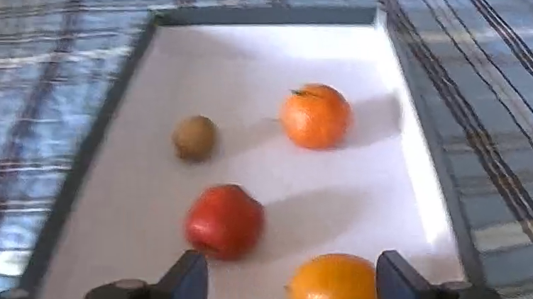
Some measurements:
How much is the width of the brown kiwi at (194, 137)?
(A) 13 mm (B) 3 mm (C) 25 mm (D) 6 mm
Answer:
(C)
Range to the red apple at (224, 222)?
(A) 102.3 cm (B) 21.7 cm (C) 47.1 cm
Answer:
(B)
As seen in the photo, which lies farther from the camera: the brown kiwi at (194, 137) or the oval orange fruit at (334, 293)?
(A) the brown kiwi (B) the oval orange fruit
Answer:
(A)
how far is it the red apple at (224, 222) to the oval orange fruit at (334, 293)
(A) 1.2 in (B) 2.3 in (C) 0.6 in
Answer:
(B)
